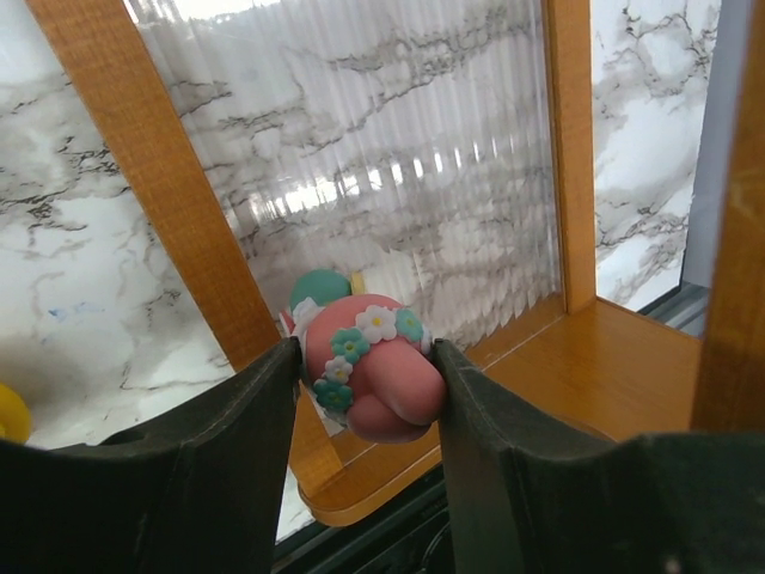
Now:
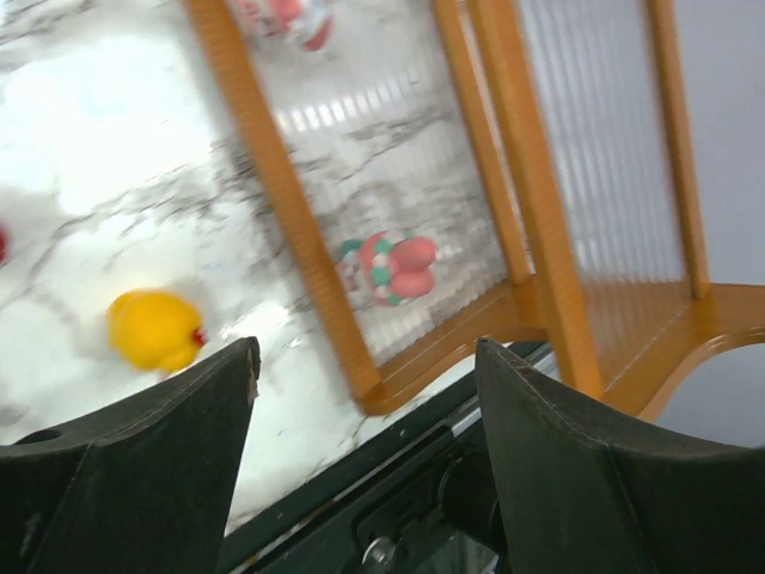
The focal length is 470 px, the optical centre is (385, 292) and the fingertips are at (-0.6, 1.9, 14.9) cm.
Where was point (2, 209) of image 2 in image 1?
out of view
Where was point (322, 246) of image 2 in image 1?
[253, 286]
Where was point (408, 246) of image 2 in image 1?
[386, 365]
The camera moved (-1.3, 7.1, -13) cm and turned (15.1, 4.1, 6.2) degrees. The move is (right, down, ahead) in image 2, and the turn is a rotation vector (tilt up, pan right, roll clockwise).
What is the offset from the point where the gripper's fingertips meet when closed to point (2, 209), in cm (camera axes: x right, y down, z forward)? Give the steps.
In image 1: out of view, so can't triangulate
Estimated depth ~ 21.1 cm
Right of the camera ~ -17.5 cm
Down from the camera ~ -3.8 cm
Offset = (right, down, depth) - fingertips = (-17.5, -3.8, 21.1) - (-0.6, 1.9, 14.9) = (-16.9, -5.7, 6.2) cm
Would closing now pinch that exact spot? no
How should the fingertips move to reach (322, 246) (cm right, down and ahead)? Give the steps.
In image 1: (253, 286)
Lens distortion: small
Corrected for the turn = (253, 286) rotated by (-15.1, -4.1, -6.2) degrees = (217, 431)
Disparity in y = 431 - 246 = 185 px
Pixels from centre = 431 - 292 = 139 px
Depth = (focal length * move down - pixels from centre * move ahead) / disparity = (470 * 7.1 - 139 * (-13)) / 185 = (3337 - (-1807)) / 185 = 5144 / 185 = 27.8 cm
Right of the camera = (x - centre x) * depth / focal length = (322 - 385) * 27.8 / 470 = -3.7 cm
Down from the camera = (y - centre y) * depth / focal length = (246 - 292) * 27.8 / 470 = -2.7 cm
Offset = (right, down, depth) - fingertips = (-3.7, -2.7, 27.8) - (-0.6, 1.9, 14.9) = (-3.1, -4.6, 12.9) cm
Would closing now pinch that exact spot? no
